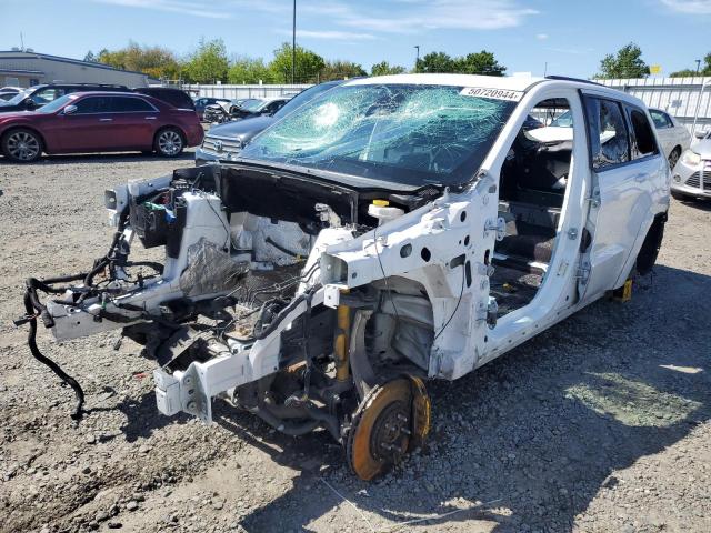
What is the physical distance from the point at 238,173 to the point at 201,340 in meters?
1.17

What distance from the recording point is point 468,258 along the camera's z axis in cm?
308

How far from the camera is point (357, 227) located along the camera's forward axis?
9.70 ft

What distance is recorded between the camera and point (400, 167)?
11.6 ft

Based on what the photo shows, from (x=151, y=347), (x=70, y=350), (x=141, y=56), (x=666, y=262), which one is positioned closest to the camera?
(x=151, y=347)

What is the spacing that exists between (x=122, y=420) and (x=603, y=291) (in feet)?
12.7

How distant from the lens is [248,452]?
10.7 ft

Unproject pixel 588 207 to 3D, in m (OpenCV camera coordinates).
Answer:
(1.63, -0.42, 4.13)

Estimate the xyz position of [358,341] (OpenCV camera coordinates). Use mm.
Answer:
(14, 385, 3020)

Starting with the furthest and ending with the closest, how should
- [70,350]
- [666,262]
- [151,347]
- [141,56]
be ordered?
[141,56], [666,262], [70,350], [151,347]

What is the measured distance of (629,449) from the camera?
3.43 meters

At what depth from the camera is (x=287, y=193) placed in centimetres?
357

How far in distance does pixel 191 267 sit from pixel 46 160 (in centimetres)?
1202

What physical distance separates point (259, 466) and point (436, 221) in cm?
159

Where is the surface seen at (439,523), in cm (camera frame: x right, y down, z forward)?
(39, 121, 277)

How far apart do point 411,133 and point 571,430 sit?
208cm

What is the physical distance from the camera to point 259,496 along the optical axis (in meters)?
2.90

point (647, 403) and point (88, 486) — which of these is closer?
point (88, 486)

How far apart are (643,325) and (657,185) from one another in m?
1.25

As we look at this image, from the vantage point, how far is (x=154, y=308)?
375cm

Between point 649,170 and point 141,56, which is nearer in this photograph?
point 649,170

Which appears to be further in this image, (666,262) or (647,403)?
(666,262)

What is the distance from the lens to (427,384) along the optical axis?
13.0 ft
